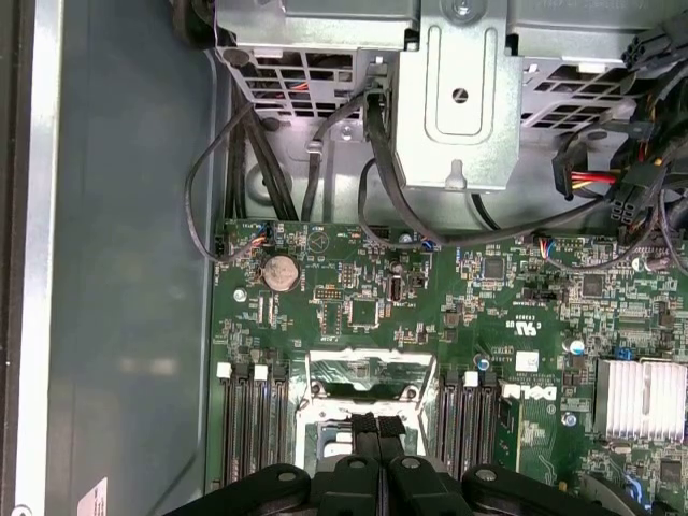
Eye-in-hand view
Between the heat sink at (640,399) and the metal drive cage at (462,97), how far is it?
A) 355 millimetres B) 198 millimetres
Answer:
B
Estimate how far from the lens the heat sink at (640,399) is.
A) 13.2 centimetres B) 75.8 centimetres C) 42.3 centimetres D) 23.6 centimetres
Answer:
D
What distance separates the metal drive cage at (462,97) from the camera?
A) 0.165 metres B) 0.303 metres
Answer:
A
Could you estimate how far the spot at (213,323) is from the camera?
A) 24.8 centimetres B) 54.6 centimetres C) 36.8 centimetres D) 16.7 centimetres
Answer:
A
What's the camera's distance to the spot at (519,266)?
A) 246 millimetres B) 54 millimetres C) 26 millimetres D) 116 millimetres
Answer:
A
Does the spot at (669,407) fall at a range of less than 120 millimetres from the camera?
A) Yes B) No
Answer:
B
